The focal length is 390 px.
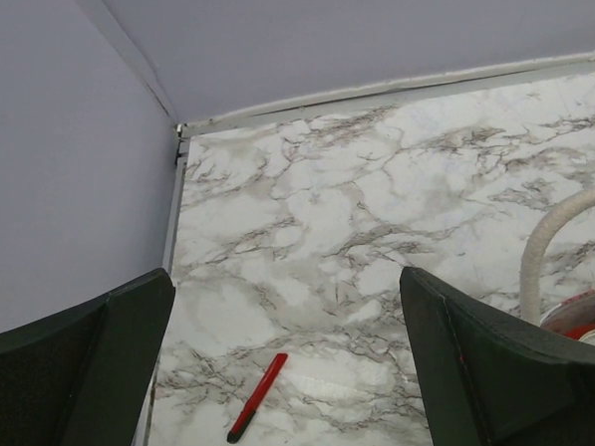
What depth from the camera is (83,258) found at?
425mm

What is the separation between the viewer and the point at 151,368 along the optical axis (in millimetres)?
129

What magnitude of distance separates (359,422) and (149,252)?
0.344 meters

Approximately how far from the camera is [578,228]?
0.410 m

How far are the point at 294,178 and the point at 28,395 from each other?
0.466 metres

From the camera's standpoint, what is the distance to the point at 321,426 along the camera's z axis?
386mm

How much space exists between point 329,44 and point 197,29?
0.170m

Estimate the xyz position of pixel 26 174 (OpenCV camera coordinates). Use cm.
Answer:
(-25.5, -4.5, 36.9)

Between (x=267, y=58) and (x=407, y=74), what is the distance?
0.198 metres

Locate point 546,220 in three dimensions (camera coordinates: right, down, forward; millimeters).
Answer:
(123, -1, 188)

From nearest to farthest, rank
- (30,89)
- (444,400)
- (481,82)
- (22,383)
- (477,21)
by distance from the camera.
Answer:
(22,383), (444,400), (30,89), (477,21), (481,82)

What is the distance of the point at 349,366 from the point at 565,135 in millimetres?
374

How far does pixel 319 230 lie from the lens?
483 mm

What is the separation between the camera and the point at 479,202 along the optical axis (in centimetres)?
44.9

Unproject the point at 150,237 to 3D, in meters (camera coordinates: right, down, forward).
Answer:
(-0.203, 0.020, 0.544)

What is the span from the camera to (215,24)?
19.47 inches

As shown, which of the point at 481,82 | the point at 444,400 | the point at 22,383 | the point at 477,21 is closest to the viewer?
the point at 22,383

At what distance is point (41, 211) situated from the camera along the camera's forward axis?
0.380m

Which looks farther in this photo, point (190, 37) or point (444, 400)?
point (190, 37)

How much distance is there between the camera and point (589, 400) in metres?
0.053

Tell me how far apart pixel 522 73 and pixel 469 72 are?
6.7cm

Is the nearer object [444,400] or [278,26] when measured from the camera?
[444,400]
